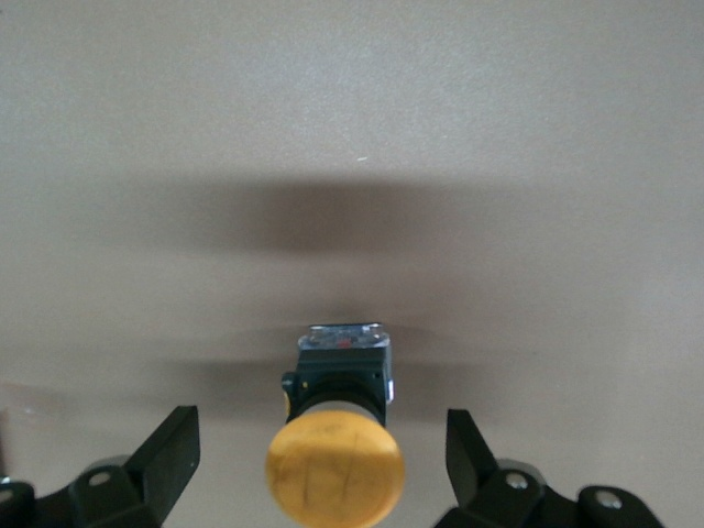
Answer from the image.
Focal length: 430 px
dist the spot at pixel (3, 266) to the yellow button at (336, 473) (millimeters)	174
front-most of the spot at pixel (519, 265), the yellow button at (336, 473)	yellow button at (336, 473)
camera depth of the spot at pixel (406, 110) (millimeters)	165
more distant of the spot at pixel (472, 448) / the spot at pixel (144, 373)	spot at pixel (144, 373)
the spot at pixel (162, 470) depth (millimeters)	120
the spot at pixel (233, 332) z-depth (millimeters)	189
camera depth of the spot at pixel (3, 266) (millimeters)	184
